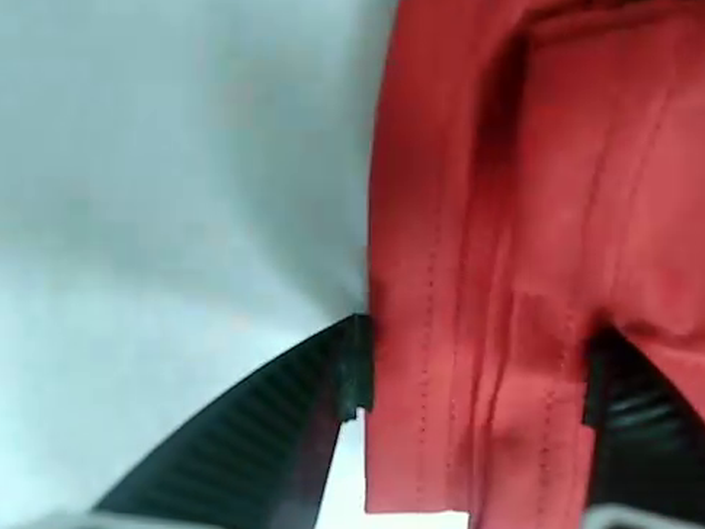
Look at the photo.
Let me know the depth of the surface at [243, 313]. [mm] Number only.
126
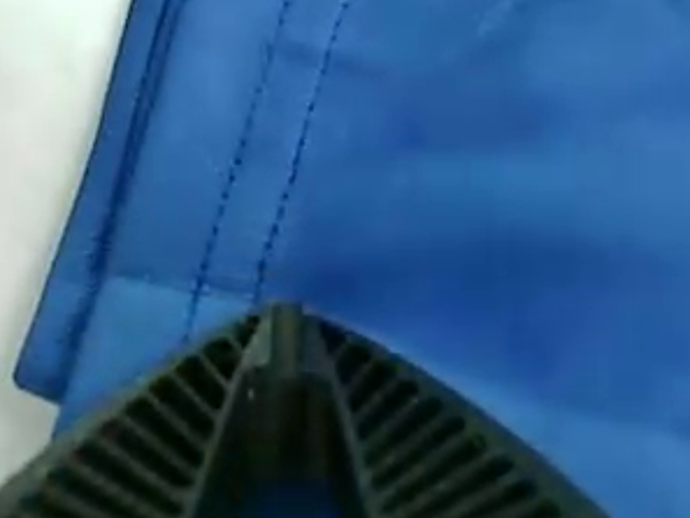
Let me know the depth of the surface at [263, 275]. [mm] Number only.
139
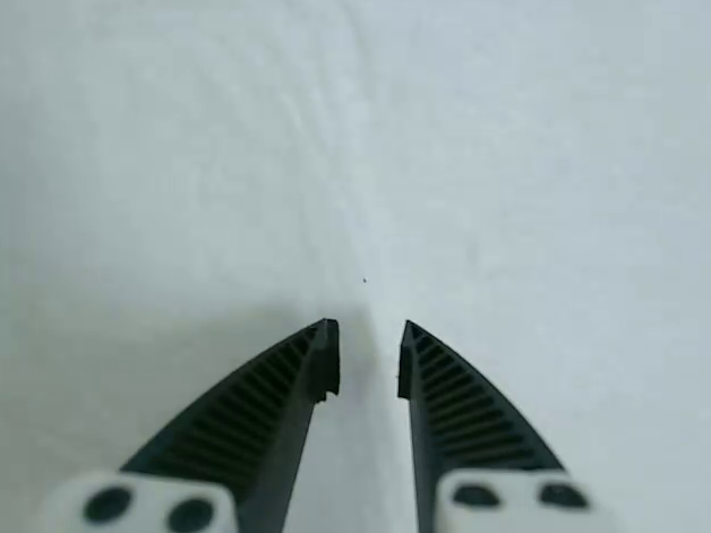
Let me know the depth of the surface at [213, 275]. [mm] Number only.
137
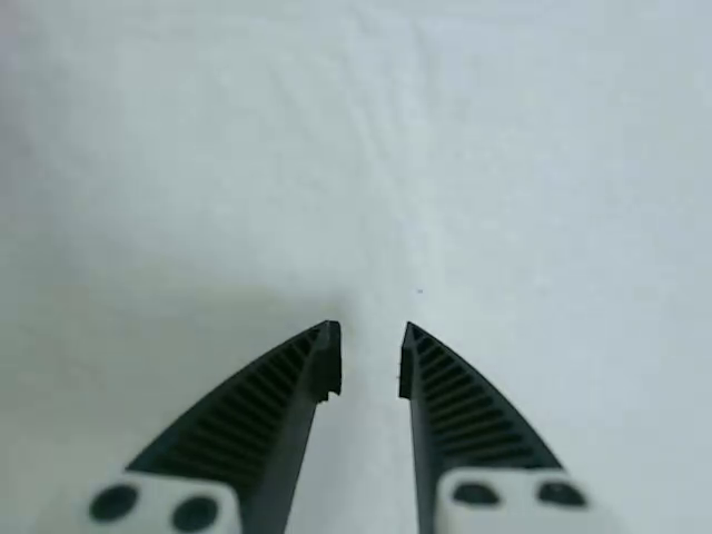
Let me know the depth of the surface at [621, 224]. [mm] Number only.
154
